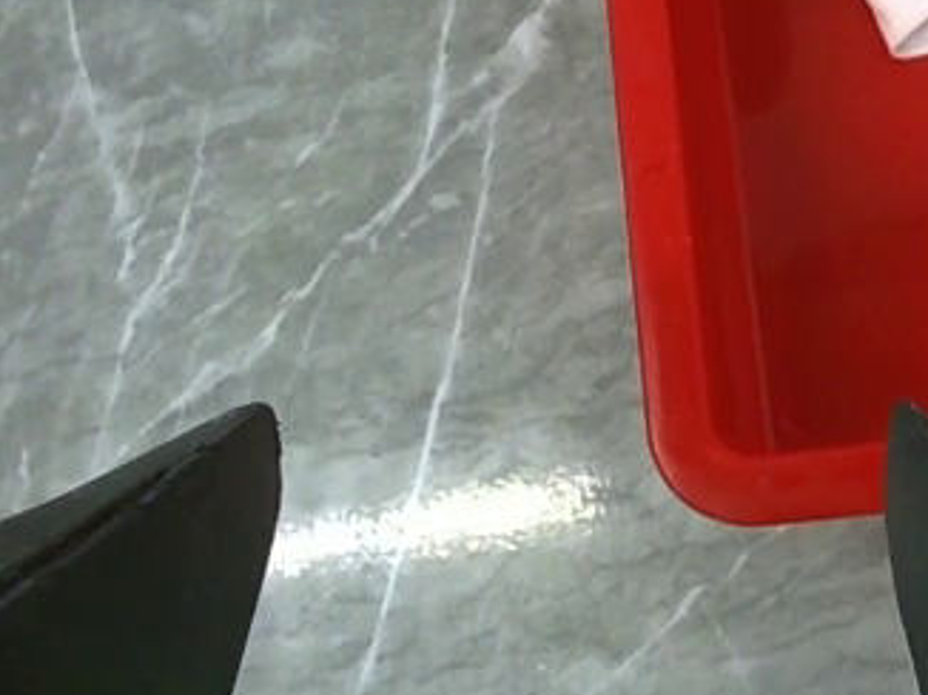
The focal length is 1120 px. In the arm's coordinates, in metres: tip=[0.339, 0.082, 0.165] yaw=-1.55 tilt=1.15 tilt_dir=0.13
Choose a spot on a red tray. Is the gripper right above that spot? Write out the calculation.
Red tray: pixel (866, 232)
Spot straight below the gripper: (680, 490)
Gap right in the picture ≈ 0.038 m
Gap up in the picture ≈ 0.074 m
Picture right, in the arm's axes = (cos(yaw), sin(yaw)) = (cos(-1.55), sin(-1.55)) = (0.021, -1.000)
Picture up, in the arm's axes = (-sin(yaw), cos(yaw)) = (1.000, 0.021)
Move = gap right * picture right + gap up * picture up = 0.038 * (0.021, -1.000) + 0.074 * (1.000, 0.021) = (0.075, -0.036) m
Target = tip + move = (0.339, 0.082) + (0.075, -0.036) = (0.414, 0.046) m
Distance to move = sqrt(0.075^2 + (-0.036)^2) = 0.083 m
Lined up (within 0.02 m)? 0.083 >= 0.02, so no
